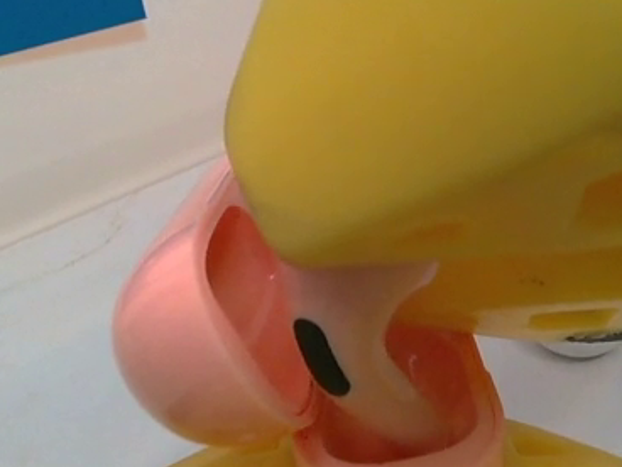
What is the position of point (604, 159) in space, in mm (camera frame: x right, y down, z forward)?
(16, -4, 34)

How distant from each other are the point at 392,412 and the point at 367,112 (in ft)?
0.112

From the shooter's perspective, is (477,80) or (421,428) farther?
(421,428)

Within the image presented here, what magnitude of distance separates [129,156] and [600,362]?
17.14 inches

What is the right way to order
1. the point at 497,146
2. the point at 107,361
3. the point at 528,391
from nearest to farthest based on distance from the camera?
the point at 497,146
the point at 528,391
the point at 107,361

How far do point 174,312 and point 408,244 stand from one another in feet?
0.072

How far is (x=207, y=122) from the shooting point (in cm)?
64.3

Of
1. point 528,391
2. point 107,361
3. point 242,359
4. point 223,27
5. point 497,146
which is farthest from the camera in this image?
point 223,27

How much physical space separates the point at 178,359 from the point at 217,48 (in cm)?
60.3

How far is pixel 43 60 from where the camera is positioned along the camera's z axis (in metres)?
0.534

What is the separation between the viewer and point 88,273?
476 millimetres

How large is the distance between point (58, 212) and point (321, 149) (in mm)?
568

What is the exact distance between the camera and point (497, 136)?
3.5 centimetres

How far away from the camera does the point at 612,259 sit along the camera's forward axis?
0.216ft

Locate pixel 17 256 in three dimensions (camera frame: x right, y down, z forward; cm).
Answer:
(-21.0, 1.6, 51.2)

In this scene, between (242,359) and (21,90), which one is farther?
(21,90)

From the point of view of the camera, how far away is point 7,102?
528 millimetres

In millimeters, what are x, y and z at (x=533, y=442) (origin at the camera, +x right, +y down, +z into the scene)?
(25, 24, 74)

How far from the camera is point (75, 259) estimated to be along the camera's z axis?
1.625 ft

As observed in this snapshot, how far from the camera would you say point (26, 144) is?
21.45 inches

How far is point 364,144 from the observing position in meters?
0.042

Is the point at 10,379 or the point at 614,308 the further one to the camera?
the point at 10,379

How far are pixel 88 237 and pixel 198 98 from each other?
0.179m
